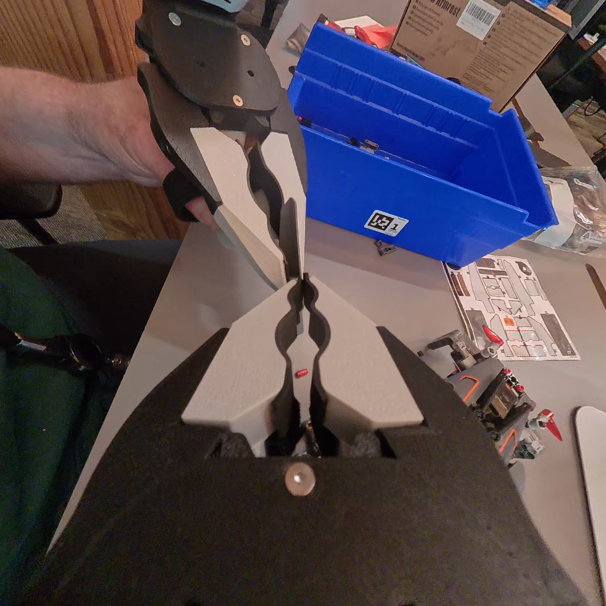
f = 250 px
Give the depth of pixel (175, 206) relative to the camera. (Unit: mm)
159 mm
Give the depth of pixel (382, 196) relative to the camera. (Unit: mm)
255 mm
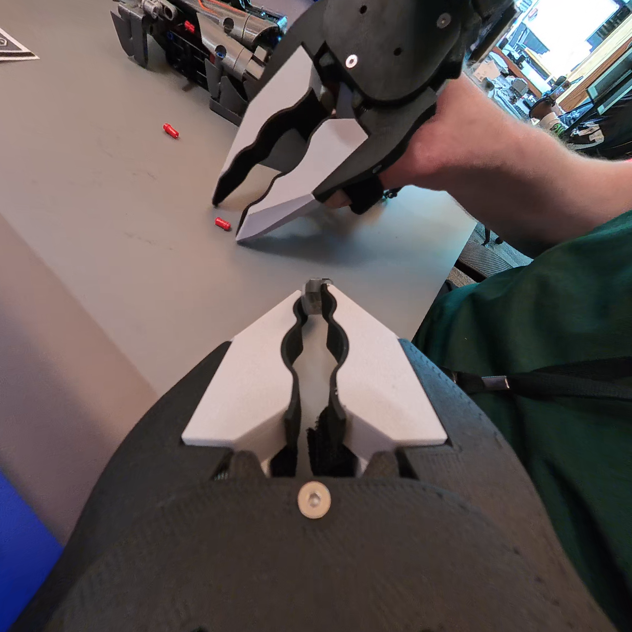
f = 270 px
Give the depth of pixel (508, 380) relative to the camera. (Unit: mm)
179 mm
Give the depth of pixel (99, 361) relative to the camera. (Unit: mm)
124 mm
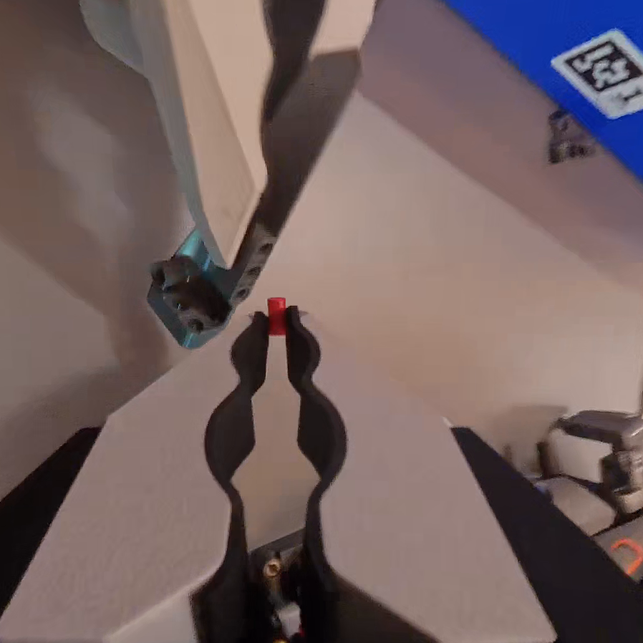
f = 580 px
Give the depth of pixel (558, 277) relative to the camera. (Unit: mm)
276 mm
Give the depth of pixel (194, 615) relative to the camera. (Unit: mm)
64 mm
